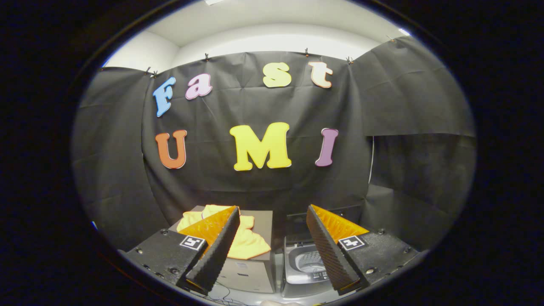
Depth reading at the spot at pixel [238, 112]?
77.2 cm

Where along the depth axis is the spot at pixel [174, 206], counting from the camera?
81.7 cm

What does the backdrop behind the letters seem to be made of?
It seems to be made of fabric.

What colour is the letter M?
The letter M is yellow.

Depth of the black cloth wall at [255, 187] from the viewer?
85.7 cm

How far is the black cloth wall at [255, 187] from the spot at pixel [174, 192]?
67.0 cm

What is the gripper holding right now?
Nothing, it's open and empty.

